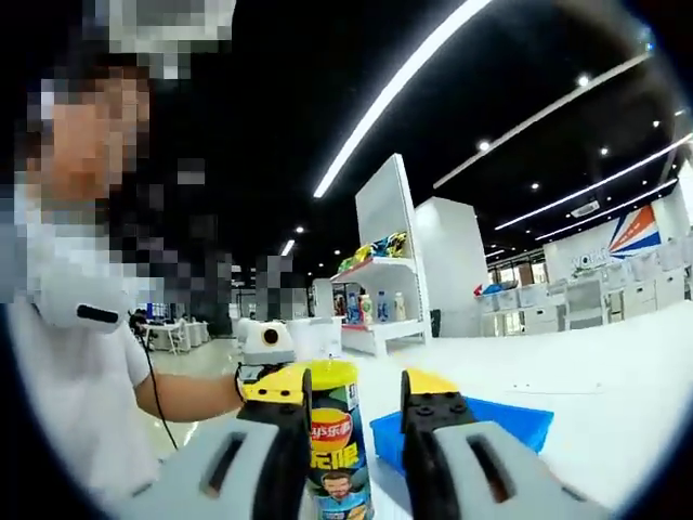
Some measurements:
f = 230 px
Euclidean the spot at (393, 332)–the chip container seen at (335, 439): 1.09m
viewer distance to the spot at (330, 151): 2.53m
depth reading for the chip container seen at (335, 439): 0.14m
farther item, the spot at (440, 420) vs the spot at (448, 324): the spot at (448, 324)
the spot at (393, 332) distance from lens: 1.18m
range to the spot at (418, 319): 1.30m
